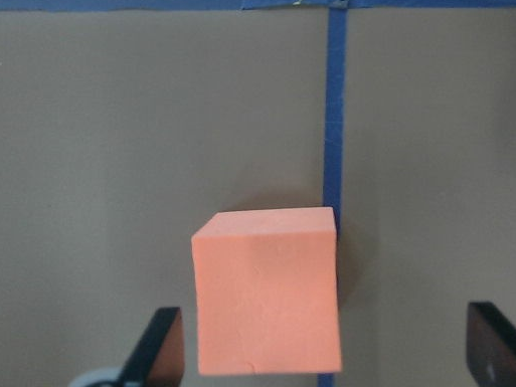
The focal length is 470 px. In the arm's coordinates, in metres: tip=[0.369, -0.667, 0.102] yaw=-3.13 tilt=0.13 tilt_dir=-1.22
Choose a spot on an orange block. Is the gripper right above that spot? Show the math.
Orange block: pixel (266, 263)
Where the gripper would land: (320, 290)
Gap right in the picture: about -0.021 m
Gap up in the picture: about 0.011 m
Picture right, in the arm's axes = (cos(yaw), sin(yaw)) = (cos(-3.13), sin(-3.13)) = (-1.000, -0.012)
Picture up, in the arm's axes = (-sin(yaw), cos(yaw)) = (0.012, -1.000)
Move = gap right * picture right + gap up * picture up = -0.021 * (-1.000, -0.012) + 0.011 * (0.012, -1.000) = (0.021, -0.011) m
Goal = tip + move = (0.369, -0.667) + (0.021, -0.011) = (0.390, -0.678) m
Distance to move = sqrt(0.021^2 + (-0.011)^2) = 0.024 m
Lined up (within 0.02 m)? 0.024 >= 0.02, so no
